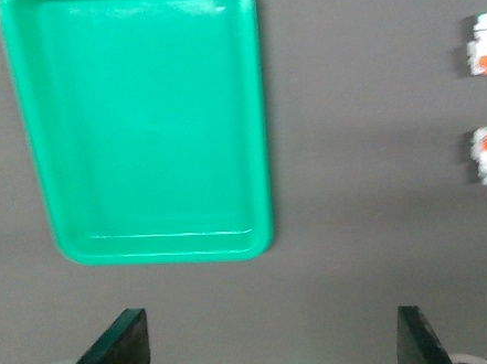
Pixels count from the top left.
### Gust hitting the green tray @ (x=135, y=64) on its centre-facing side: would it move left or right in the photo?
Left

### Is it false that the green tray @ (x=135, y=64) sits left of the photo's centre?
No

